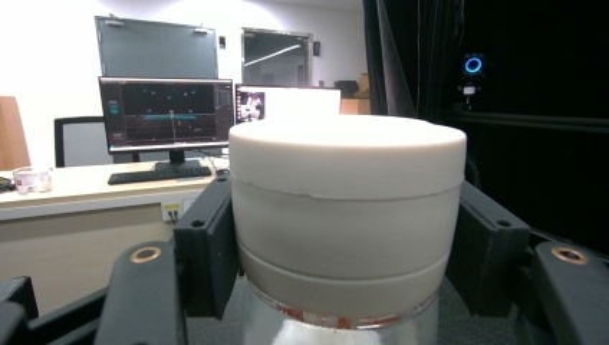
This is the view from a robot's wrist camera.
In the comparison between the surface at (40, 122) and the big white-lidded jar at pixel (346, 216), the closer to the camera is the big white-lidded jar at pixel (346, 216).
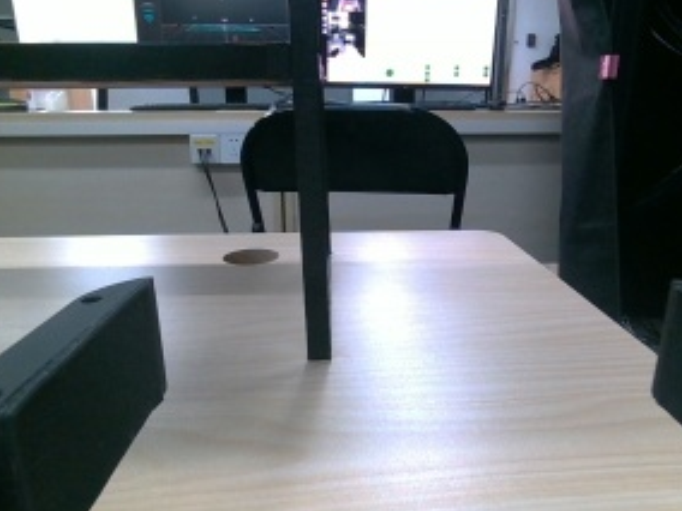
In the comparison between the surface at (536, 32) and the surface at (260, 457), the closer to the camera is the surface at (260, 457).
